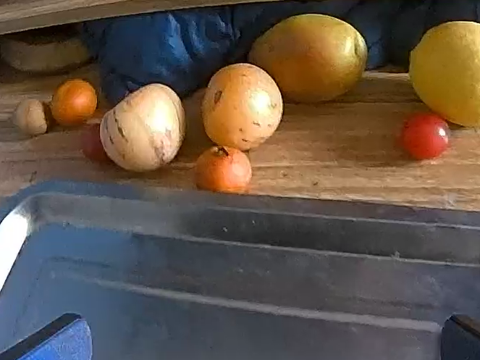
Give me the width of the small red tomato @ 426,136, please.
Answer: 2.6 cm.
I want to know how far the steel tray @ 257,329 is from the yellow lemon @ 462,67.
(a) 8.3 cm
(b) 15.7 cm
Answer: b
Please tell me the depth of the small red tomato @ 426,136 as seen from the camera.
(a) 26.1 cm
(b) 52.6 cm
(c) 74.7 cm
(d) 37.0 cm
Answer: a
